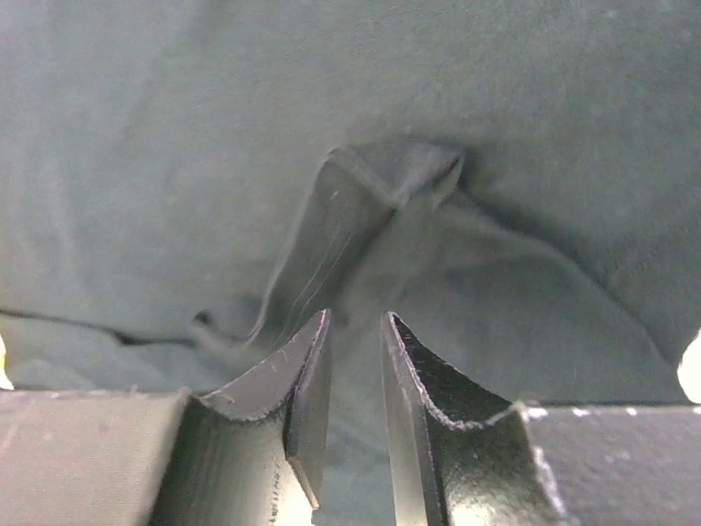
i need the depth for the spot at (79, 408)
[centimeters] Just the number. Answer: 3.3
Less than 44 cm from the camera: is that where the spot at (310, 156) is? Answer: yes
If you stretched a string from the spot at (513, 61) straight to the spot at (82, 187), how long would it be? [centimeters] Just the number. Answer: 28.4
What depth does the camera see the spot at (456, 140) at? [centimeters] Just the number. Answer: 15.2
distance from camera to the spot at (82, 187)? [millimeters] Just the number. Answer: 291
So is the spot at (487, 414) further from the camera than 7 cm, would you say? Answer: no
